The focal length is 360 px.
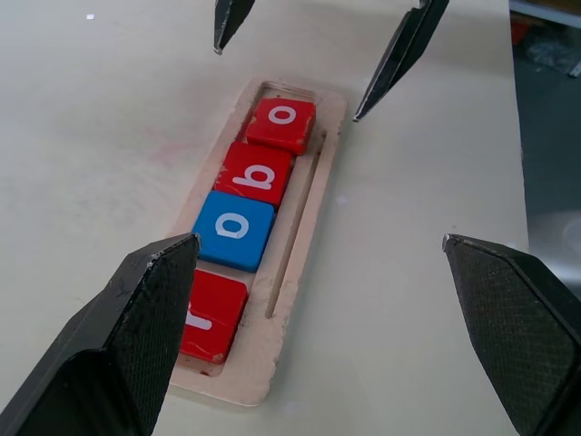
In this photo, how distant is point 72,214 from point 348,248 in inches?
5.10

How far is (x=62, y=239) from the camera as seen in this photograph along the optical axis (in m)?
0.159

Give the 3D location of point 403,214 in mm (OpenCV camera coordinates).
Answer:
(57, -2, 181)

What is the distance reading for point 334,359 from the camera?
0.467ft

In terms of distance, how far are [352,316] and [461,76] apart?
7.39 inches

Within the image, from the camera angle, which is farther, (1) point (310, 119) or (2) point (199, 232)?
(1) point (310, 119)

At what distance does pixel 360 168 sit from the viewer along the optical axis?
193mm

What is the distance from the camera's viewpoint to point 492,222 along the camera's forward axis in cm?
18.4

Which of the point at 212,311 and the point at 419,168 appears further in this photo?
the point at 419,168

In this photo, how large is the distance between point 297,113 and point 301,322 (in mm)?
107

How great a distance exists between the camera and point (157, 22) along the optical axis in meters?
0.241

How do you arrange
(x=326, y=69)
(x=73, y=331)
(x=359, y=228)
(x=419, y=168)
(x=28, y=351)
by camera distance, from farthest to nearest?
(x=326, y=69) → (x=419, y=168) → (x=359, y=228) → (x=28, y=351) → (x=73, y=331)

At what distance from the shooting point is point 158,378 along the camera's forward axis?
0.074m

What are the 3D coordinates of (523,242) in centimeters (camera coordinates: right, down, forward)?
(11.7, 1.2, 17.9)

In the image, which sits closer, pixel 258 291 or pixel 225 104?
pixel 258 291

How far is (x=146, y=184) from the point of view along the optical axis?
17.7 cm

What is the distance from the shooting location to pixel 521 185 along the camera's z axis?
0.198 metres

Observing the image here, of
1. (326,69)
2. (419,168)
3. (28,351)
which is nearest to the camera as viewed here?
(28,351)

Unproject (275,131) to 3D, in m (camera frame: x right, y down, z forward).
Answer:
(-0.008, -0.045, 0.185)

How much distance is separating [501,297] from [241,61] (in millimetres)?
207

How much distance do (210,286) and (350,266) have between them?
0.207 feet

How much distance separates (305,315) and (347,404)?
3.7 cm

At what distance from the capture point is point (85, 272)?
0.501ft
